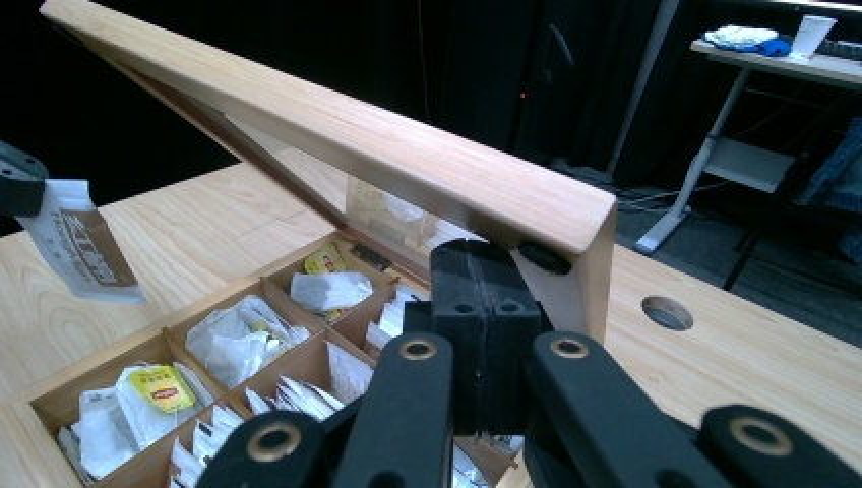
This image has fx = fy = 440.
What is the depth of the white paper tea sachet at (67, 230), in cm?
21.8
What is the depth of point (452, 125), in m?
2.088
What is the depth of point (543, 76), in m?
1.872
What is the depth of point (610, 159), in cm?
224.8
